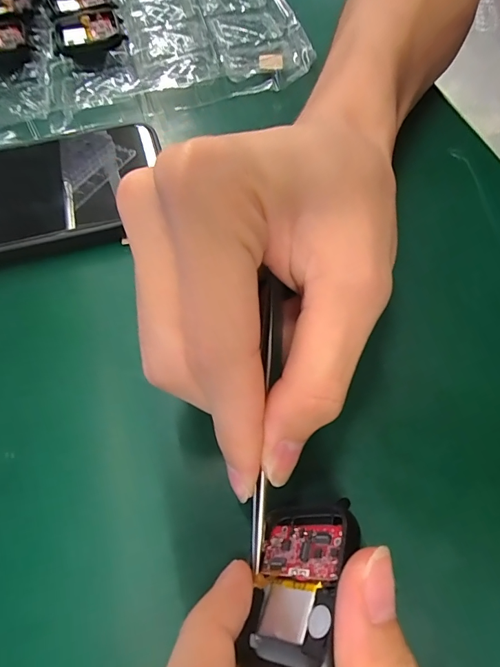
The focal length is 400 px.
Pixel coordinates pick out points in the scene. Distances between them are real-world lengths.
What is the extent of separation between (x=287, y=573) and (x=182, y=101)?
0.265 metres

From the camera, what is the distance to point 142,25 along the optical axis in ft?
1.049

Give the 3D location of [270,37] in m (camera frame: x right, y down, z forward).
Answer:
(0.016, -0.210, 0.297)

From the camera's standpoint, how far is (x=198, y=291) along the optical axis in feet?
0.349

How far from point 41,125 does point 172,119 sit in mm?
80

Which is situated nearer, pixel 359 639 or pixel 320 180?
pixel 359 639

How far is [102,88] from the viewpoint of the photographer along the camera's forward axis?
269 millimetres

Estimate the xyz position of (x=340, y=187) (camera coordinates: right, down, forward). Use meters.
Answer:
(0.028, -0.045, 0.125)

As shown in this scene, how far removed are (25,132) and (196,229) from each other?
21.7 centimetres

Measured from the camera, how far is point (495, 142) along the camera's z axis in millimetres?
1363

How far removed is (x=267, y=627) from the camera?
0.106 metres

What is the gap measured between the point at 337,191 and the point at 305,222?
14 millimetres

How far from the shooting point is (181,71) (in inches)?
10.69

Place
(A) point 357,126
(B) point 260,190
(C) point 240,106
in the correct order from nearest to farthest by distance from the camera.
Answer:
(B) point 260,190, (A) point 357,126, (C) point 240,106

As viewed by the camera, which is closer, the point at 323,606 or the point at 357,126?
the point at 323,606

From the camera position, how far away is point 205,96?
0.859ft

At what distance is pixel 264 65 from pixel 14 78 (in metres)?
0.169

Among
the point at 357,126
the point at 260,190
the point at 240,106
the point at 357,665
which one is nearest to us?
the point at 357,665

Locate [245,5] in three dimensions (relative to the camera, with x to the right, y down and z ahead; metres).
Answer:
(-0.002, -0.251, 0.323)

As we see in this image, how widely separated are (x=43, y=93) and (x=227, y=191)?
244mm

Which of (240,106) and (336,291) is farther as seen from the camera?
(240,106)

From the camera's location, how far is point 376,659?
0.081 m

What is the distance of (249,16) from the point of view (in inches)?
12.41
